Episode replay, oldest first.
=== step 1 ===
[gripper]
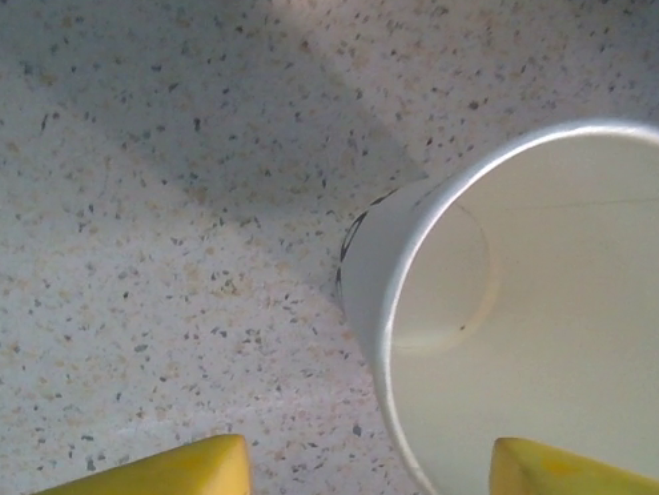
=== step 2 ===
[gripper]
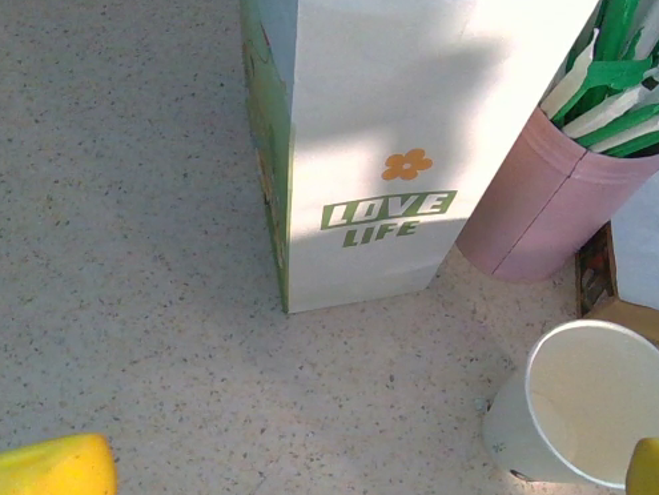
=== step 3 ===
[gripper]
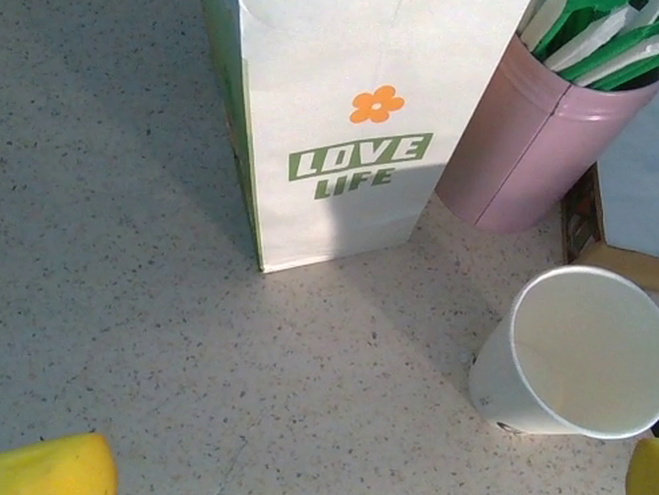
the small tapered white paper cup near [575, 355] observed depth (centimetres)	32.3
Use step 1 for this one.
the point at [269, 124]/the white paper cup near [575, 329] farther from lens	point at [269, 124]
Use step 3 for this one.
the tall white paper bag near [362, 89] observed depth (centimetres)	21.9
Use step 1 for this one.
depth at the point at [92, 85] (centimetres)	17.8
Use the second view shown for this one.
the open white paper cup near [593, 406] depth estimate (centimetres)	32.1
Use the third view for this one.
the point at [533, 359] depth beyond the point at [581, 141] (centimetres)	6.0
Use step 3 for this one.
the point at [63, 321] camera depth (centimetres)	34.6
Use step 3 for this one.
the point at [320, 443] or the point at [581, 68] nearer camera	point at [581, 68]
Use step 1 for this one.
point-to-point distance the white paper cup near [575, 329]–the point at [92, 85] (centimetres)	17.5
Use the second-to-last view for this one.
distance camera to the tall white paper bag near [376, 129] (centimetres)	22.0
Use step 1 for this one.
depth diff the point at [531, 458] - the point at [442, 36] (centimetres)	-12.1
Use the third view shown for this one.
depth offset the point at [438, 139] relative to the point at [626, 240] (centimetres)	-9.4
